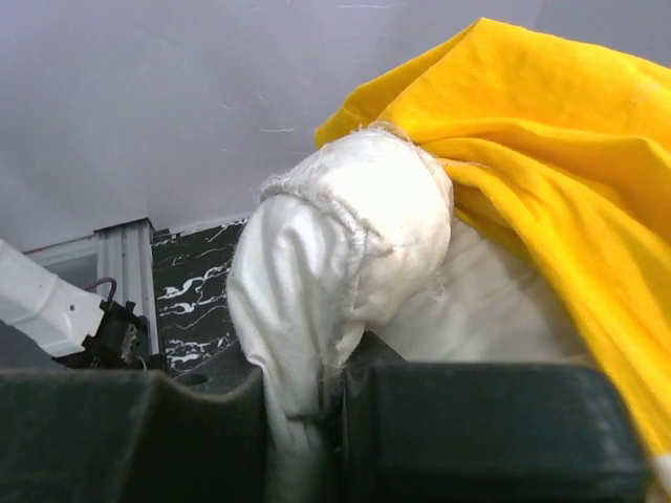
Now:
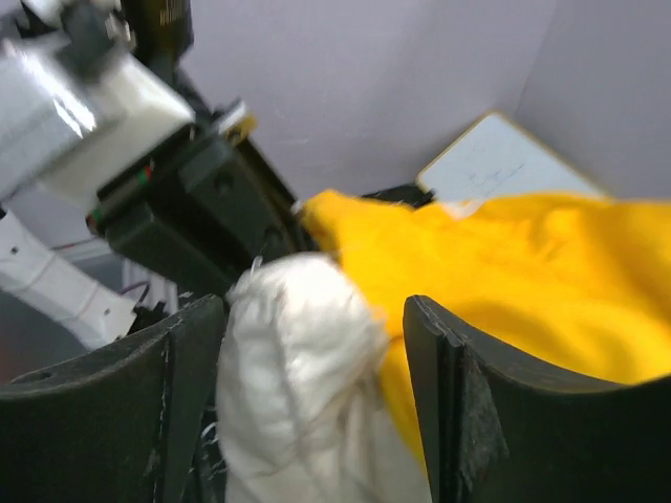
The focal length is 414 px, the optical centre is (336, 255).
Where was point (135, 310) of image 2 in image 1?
[102, 306]
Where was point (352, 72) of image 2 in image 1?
[338, 51]
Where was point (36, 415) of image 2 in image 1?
on the gripper
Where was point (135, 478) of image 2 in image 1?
on the gripper
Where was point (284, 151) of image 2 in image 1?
[269, 140]
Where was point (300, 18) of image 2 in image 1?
out of view
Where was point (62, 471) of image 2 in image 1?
on the gripper
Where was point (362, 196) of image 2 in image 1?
hidden
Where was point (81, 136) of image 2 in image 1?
out of view
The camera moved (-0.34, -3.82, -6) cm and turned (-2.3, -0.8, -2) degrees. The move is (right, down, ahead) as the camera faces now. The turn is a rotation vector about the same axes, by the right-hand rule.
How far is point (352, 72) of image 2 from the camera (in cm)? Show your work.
Same point in image 1: (338, 51)
Lens distortion: small
Without the rotation = (338, 51) rotated by (2.3, 0.8, 2) degrees = (351, 30)
Disparity in y = 30 - 72 = -42 px
Pixels from centre = 30 - 255 = -225 px
Depth = (focal length × move down - pixels from centre × move ahead) / disparity = (414 × (-3.82) - (-225) × (-6)) / (-42) = (-1581.48 - 1350) / (-42) = -2931.48 / (-42) = 69.8 cm
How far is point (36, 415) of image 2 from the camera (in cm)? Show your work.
Same point in image 1: it moves with the camera, so can't triangulate
Depth by eye ≈ 5.5 cm
